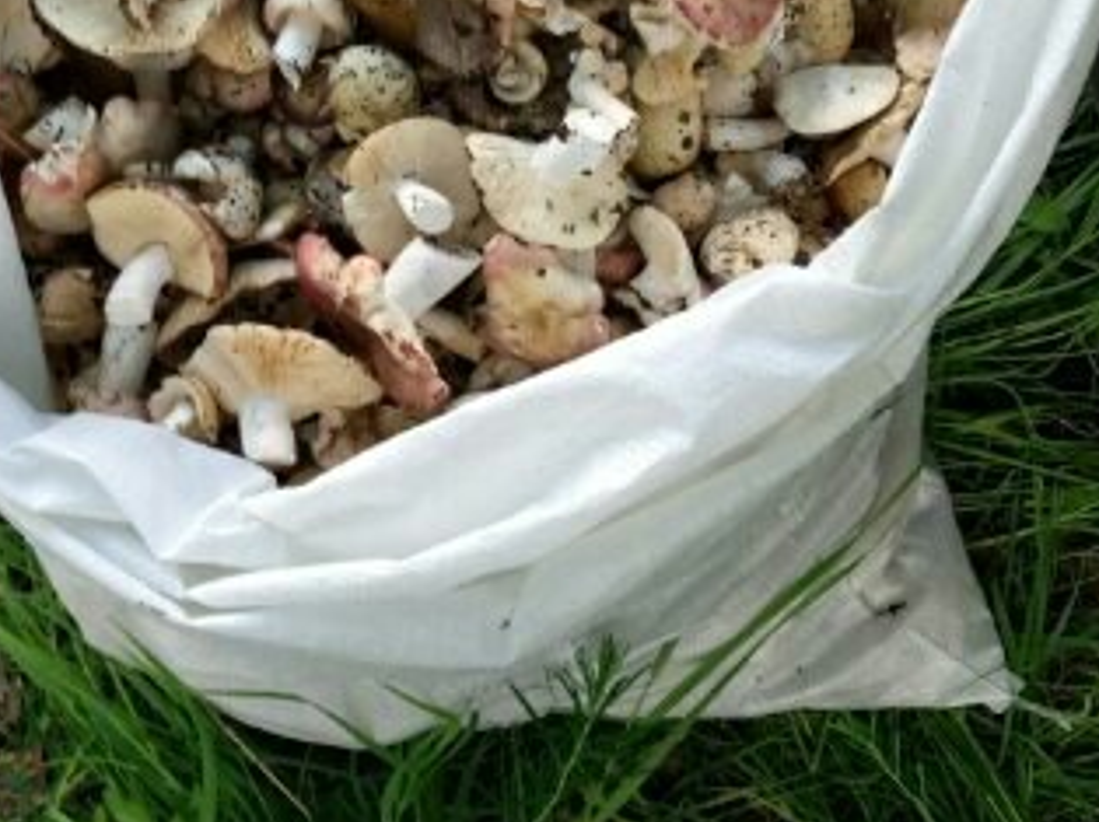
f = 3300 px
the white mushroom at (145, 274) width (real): 4.5cm
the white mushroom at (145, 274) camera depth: 112.7cm
